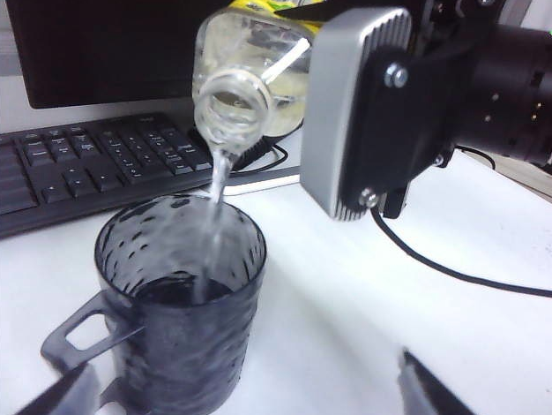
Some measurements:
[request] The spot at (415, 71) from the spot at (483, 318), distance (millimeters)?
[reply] 250 mm
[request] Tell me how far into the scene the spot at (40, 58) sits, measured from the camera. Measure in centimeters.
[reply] 28.7 cm
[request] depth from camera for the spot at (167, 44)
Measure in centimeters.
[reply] 32.4 cm
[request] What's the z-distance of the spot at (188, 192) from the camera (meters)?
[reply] 0.366 m
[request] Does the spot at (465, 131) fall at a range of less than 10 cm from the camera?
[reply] no
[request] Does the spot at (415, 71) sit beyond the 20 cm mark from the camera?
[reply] no
